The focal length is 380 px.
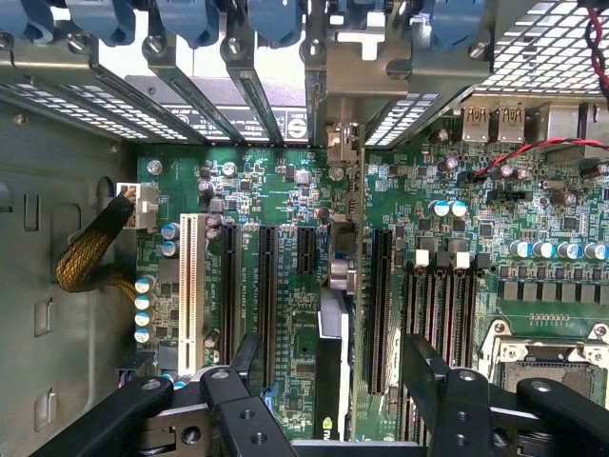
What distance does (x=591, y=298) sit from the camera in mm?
195

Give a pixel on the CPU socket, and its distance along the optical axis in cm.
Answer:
[548,367], 20.1 cm

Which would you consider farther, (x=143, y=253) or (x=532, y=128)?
(x=143, y=253)

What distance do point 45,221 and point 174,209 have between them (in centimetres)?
6.7

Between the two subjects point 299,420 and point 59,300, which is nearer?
point 59,300

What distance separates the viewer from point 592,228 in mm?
201

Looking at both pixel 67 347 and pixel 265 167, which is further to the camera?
pixel 265 167

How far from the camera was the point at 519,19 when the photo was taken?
0.10 m

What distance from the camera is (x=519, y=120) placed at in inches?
7.24

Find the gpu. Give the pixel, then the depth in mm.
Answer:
(330,334), 134 mm

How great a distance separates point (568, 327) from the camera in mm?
203

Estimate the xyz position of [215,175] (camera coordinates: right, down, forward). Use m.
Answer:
(-0.048, -0.031, 0.204)

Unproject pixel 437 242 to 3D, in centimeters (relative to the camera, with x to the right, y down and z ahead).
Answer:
(7.1, 0.5, 20.0)

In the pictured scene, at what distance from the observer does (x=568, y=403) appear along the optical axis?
0.09 metres

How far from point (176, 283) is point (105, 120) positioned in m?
0.09

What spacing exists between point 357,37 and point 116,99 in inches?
3.19

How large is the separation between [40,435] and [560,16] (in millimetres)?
228

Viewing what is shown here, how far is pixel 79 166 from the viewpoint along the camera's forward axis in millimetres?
168

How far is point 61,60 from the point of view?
0.09 meters

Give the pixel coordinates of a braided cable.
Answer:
(91, 252)
